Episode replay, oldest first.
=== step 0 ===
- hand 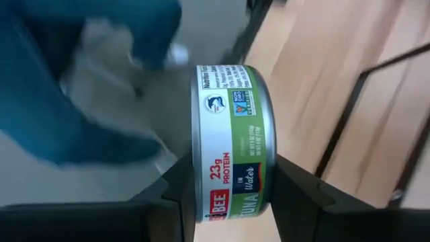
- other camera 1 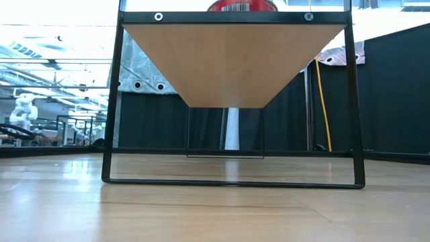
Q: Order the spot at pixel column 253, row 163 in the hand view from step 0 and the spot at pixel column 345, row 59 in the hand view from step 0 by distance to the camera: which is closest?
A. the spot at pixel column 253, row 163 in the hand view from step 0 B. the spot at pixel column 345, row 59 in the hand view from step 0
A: A.
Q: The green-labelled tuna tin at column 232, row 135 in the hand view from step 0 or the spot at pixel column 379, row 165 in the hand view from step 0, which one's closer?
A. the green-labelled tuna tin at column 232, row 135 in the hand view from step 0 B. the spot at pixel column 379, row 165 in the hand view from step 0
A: A.
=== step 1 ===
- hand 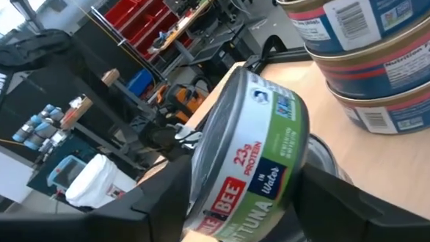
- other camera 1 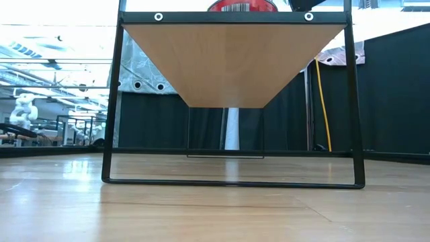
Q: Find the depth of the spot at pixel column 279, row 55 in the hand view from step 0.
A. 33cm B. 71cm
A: A.
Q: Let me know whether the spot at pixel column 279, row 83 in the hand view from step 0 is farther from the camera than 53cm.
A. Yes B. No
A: B.
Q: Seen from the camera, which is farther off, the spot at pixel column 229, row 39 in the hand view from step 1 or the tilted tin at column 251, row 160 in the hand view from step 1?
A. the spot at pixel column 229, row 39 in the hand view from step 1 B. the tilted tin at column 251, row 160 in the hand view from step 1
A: A.
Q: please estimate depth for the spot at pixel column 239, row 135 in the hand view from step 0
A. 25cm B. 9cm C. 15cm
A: B.
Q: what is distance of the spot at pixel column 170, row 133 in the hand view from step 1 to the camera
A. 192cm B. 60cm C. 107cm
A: B.
